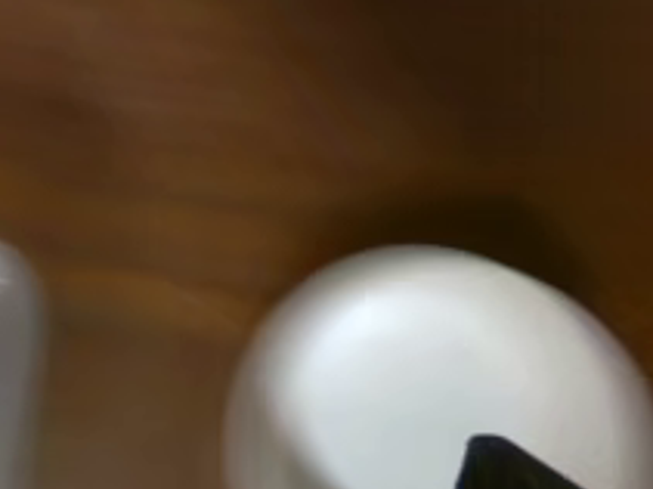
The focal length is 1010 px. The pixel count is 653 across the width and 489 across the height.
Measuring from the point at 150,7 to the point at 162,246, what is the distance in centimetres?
8.5

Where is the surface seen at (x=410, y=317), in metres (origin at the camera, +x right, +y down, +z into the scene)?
(0.026, 0.025, 0.374)

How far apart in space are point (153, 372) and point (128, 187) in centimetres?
6.5

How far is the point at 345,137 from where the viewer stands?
14.57 inches

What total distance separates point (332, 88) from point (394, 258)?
0.064m

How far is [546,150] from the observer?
390 mm

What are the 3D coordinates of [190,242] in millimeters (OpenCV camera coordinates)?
(-48, 0, 355)

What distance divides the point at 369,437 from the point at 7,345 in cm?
12.9

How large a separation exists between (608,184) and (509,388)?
0.081m

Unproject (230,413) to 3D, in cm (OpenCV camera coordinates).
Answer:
(-3.4, 5.8, 35.7)

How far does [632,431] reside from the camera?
0.395 metres

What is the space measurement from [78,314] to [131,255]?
0.090 ft

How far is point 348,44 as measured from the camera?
371 mm

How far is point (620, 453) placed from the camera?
0.393 m

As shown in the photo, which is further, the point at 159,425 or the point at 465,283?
the point at 465,283

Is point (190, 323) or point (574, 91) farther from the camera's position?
point (574, 91)

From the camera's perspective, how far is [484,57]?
15.15 inches

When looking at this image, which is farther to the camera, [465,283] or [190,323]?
[465,283]

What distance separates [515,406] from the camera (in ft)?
1.259

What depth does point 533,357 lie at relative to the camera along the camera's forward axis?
386mm

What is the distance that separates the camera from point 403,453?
37.3 centimetres
